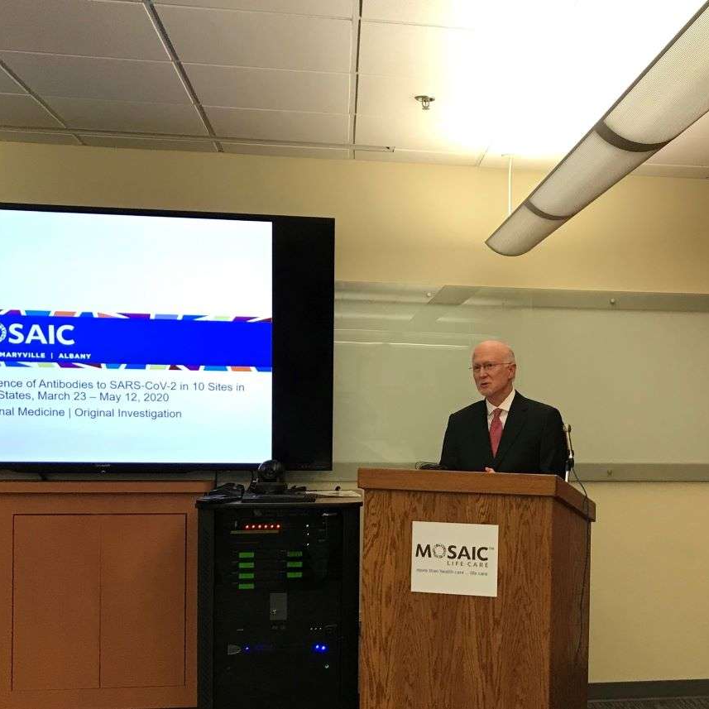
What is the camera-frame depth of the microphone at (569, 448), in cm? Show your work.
Edges: (565, 424), (569, 479)
Physical span across the view ~ 20.0 cm
Span in pixels = sqrt((569 - 565)**2 + (479 - 424)**2) = 55 px
Focal length ~ 770 px
Distance from the camera = focal length * physical span / span in pixels = 770 * 20.0 / 55 = 280.0 cm
